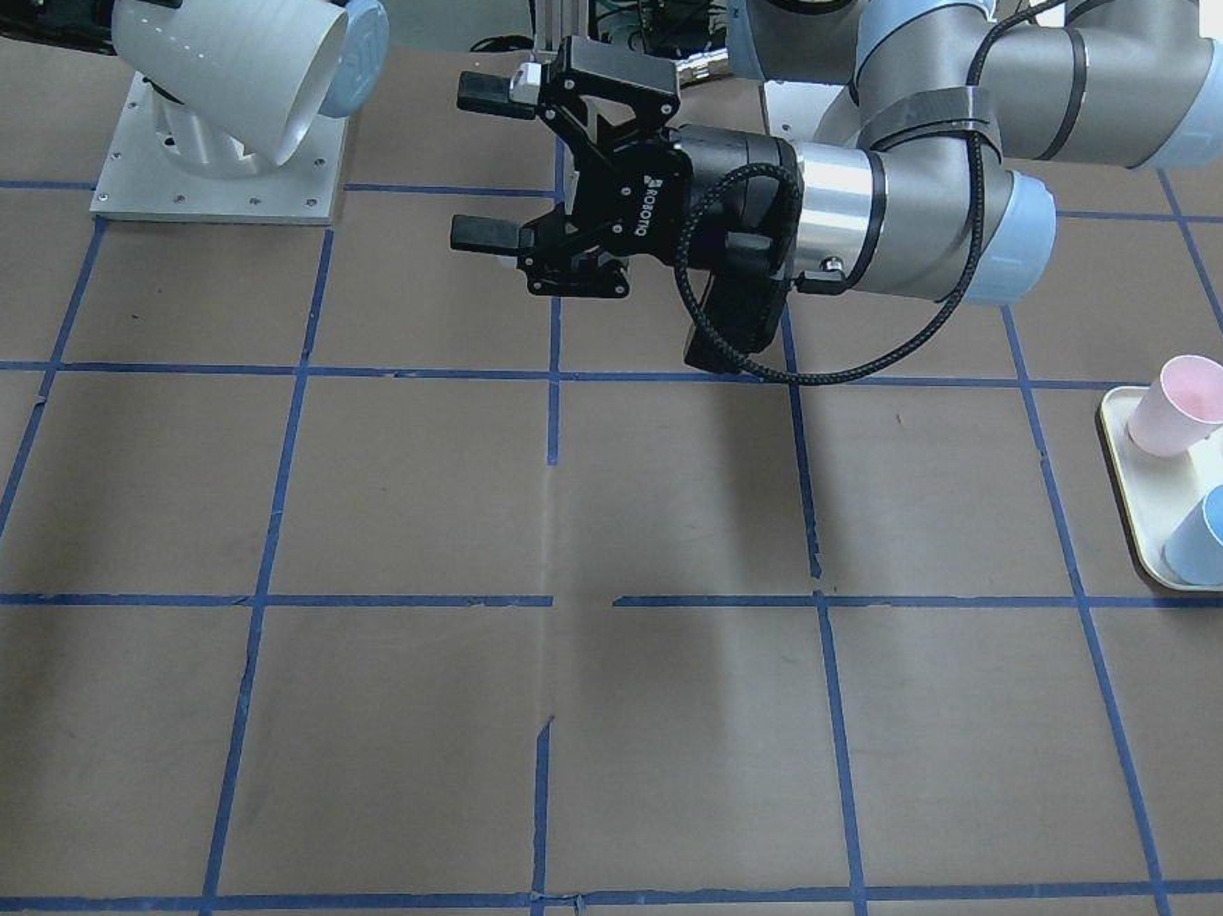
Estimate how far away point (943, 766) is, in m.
0.800
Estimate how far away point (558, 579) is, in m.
0.862
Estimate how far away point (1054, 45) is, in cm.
54.8
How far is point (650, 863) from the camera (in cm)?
75.0
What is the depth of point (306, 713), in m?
0.796
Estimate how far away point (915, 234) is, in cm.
51.2
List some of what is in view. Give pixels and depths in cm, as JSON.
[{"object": "cream plastic tray", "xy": [1202, 519], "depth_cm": 84.3}]
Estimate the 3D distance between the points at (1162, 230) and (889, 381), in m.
0.403
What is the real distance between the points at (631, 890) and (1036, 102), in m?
0.608
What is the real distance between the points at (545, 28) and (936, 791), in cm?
92.9
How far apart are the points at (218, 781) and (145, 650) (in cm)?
13.3
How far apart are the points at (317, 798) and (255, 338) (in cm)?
46.2
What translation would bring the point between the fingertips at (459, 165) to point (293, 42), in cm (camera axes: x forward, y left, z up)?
-8.1, 5.9, 3.0
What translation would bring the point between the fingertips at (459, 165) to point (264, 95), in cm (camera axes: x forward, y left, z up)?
-7.7, 7.3, 0.8
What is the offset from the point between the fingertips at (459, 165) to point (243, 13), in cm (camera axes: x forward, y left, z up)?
-8.4, 8.0, 4.1
